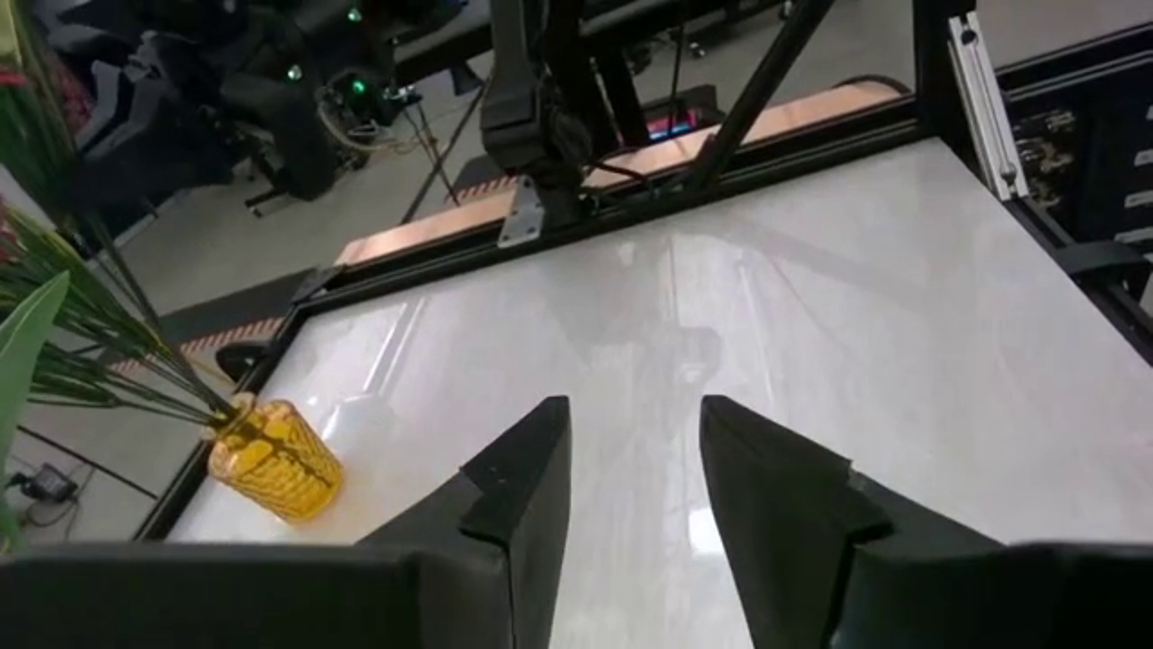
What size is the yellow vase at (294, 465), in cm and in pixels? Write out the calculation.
True size ≈ 10.0 cm
Opposite edges: (228, 426), (338, 491)
Size in pixels = √((338 - 228)² + (491 - 426)²) = 128 px
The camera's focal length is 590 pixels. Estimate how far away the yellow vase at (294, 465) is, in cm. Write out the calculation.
Depth = focal length · true size / size in pixels = 590 · 10.0 / 128 = 46.1 cm
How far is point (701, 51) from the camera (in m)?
3.37
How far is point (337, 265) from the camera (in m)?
0.79
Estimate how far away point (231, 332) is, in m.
2.92
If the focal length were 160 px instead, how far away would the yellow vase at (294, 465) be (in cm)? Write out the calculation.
Depth = focal length · true size / size in pixels = 160 · 10.0 / 128 = 12.5 cm
